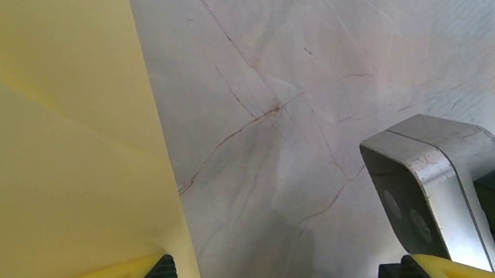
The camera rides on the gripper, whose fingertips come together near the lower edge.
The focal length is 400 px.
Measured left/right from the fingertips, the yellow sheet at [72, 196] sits 0.04 m left.
